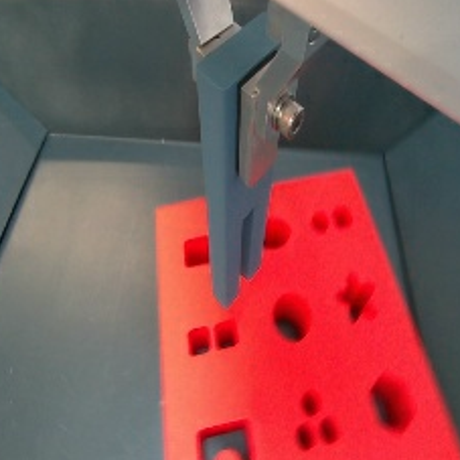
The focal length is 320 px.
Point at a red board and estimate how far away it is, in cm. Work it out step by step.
Position in the image: (319, 359)
Opposite edges: (160, 327), (411, 318)
Span in pixels = √((411 - 160)² + (327 - 318)²) = 251 px
Physical span ≈ 23.3 cm
Distance = focal length · physical span / span in pixels = 320 · 23.3 / 251 = 29.7 cm
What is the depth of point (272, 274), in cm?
31.4
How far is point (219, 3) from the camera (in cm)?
12.7
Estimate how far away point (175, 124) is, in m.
0.44
